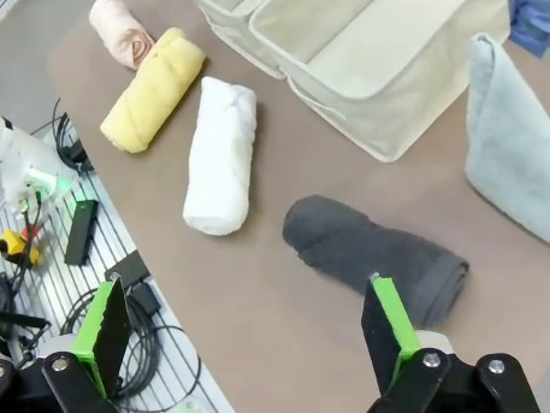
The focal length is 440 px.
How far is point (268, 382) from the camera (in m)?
0.483
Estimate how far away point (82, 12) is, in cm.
297.0
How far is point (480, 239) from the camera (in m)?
0.435
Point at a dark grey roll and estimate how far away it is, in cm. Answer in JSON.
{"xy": [374, 257], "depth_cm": 41.4}
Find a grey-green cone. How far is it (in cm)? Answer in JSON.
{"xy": [525, 153], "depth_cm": 33.8}
